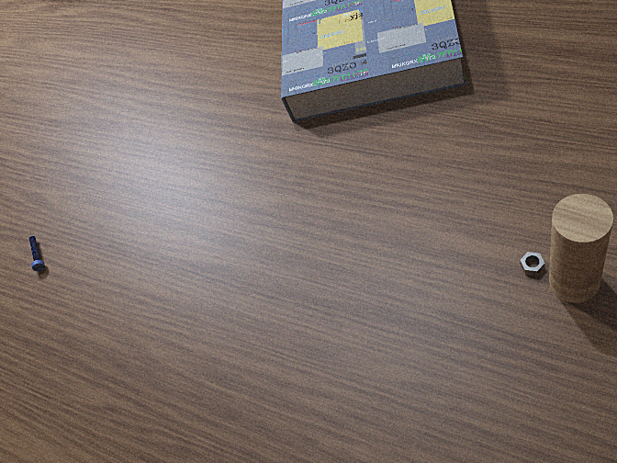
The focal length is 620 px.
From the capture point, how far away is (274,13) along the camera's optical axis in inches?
23.39

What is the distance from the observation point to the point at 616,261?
371mm

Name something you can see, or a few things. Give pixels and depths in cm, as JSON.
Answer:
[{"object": "cylinder", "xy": [578, 246], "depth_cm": 31.0}, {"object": "nut", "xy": [532, 257], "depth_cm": 38.5}, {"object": "bolt", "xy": [37, 262], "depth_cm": 50.5}]

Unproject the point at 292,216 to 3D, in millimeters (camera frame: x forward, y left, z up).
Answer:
(463, 12, 11)

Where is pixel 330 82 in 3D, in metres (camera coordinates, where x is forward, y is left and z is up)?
(0.481, -0.018, 0.116)

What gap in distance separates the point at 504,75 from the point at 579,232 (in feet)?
0.667

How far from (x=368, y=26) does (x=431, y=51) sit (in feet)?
0.213

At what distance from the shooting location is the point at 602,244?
312 millimetres

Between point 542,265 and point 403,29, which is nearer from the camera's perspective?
point 542,265

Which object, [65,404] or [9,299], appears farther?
[9,299]

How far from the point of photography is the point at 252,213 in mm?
476

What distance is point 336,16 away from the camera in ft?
1.701

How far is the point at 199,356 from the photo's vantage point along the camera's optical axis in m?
0.426

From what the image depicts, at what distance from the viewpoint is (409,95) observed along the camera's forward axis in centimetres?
48.8

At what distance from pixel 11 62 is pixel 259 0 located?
283mm

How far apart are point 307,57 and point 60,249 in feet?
0.837

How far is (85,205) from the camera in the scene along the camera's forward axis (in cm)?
53.5

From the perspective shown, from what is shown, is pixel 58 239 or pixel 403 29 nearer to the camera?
pixel 403 29
